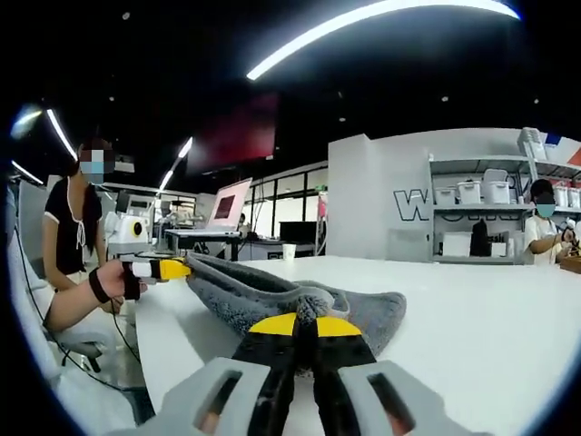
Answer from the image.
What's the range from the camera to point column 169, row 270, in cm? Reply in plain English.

The camera is separated from point column 169, row 270 by 21.6 centimetres.

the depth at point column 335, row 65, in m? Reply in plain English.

From where the picture was taken, point column 335, row 65 is about 1.601 metres away.

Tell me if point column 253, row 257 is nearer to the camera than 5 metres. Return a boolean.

true

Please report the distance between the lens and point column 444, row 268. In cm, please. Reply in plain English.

The estimated depth of point column 444, row 268 from the camera is 72.9 centimetres.

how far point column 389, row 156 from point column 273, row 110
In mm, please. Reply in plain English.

The straight-line distance between point column 389, row 156 and point column 273, row 110 is 2566 millimetres.

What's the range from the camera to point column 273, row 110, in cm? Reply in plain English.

Measured from the camera, point column 273, row 110 is 70.7 centimetres away.

